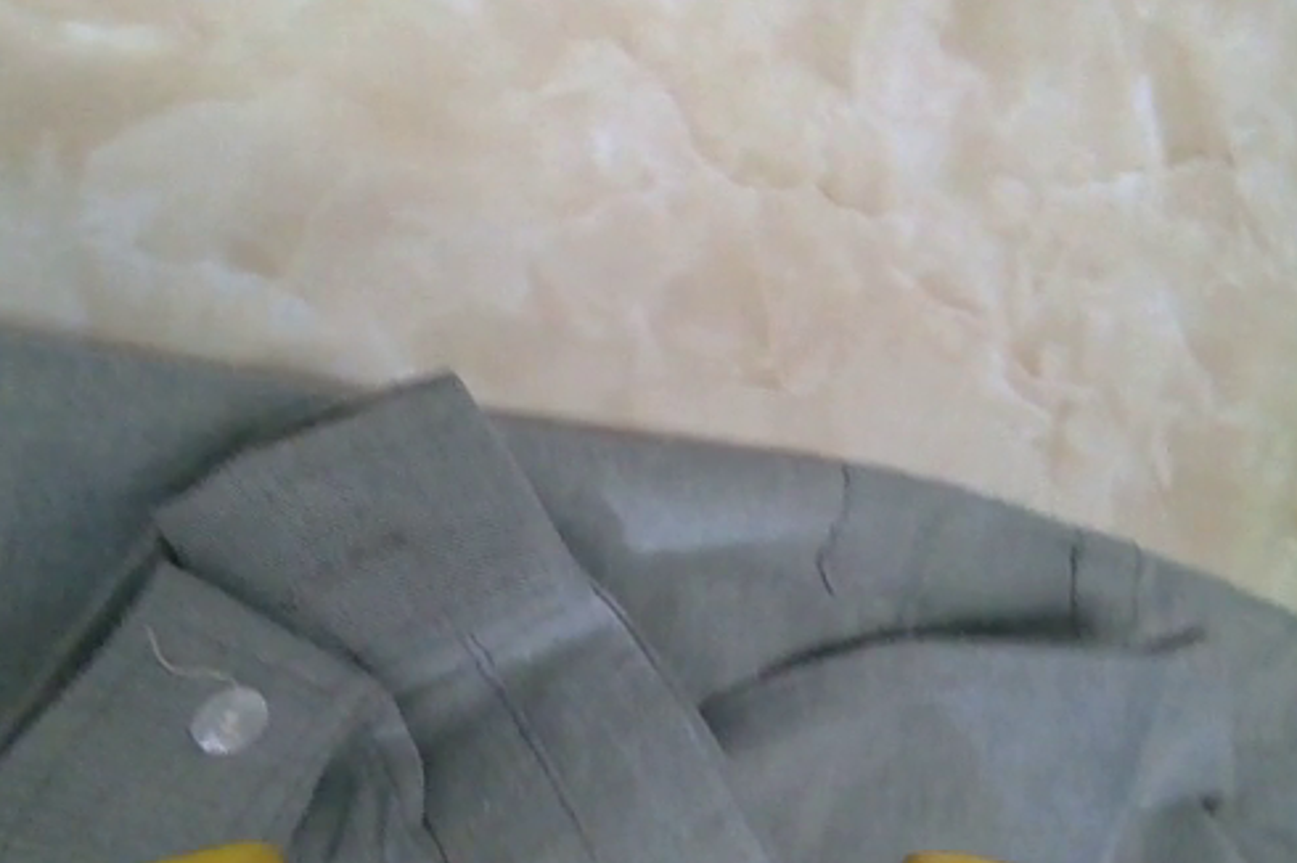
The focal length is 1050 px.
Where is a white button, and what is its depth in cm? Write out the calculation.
Position in the image: (234, 716)
Edge pixels: (201, 749), (257, 693)
Apparent size = √((257 - 201)² + (749 - 693)²) = 79 px
Actual size ≈ 1.0 cm
Depth = focal length × actual size / apparent size = 1050 × 1.0 / 79 = 13.3 cm
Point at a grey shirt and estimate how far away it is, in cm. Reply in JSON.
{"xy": [628, 708], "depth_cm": 17.0}
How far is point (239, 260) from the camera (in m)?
0.17
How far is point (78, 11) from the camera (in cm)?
15.6
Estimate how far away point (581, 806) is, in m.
0.16
